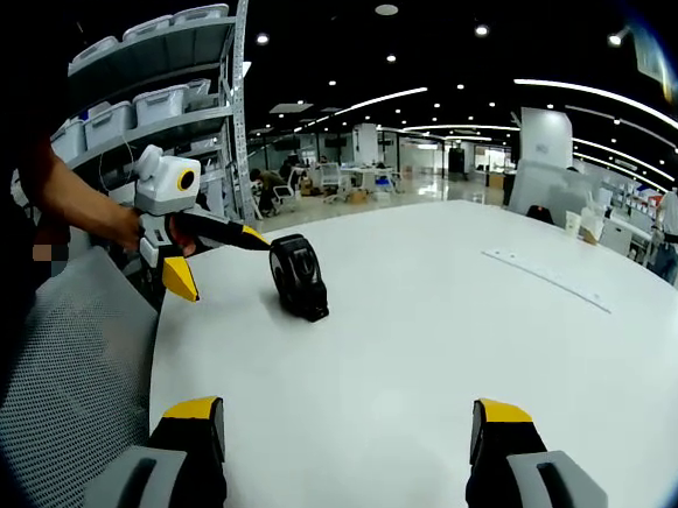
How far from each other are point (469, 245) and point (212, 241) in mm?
481

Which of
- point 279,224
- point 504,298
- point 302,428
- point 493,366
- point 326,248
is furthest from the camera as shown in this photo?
point 279,224

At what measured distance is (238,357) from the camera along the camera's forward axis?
0.741 feet

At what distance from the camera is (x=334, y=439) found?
139mm

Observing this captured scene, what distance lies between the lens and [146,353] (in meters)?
0.235

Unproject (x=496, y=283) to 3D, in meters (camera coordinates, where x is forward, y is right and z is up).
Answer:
(0.323, 0.242, -0.040)

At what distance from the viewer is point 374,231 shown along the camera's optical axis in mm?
587

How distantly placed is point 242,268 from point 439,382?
15.17 inches

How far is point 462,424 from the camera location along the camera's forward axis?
0.135m

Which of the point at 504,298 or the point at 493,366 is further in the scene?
the point at 504,298

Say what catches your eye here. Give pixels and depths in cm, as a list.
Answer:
- tape measure (298, 276): 27.7 cm

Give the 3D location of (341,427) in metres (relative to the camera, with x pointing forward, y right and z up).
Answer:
(0.149, 0.001, -0.126)

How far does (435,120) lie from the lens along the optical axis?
4953mm

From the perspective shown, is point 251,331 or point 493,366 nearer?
point 493,366

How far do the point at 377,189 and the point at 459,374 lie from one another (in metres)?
4.667

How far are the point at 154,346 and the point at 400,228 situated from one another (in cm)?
56.2

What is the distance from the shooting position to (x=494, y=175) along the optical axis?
4.506 meters

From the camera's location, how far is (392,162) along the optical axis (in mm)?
5328
